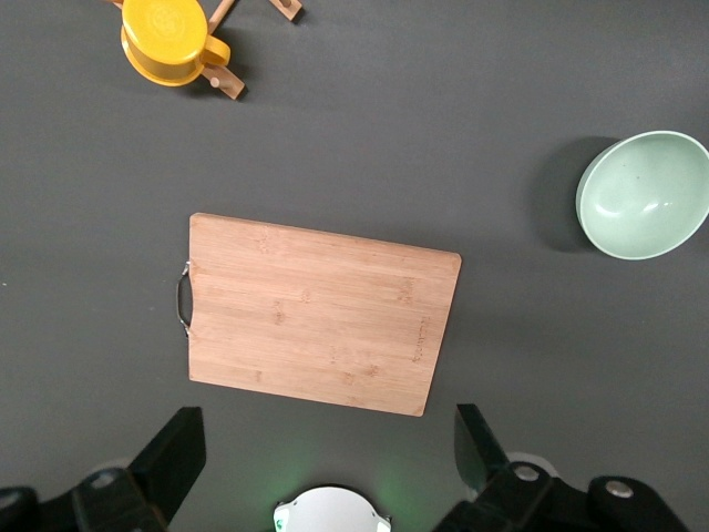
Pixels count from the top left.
Question: Please report the distance between the lens and the wooden cutting board at x=316, y=326. Tell me briefly.
Answer: Roughly 0.56 meters.

Question: What does the wooden cutting board at x=316, y=326 measure across? Tell me briefly.
Answer: The wooden cutting board at x=316, y=326: about 0.33 meters.

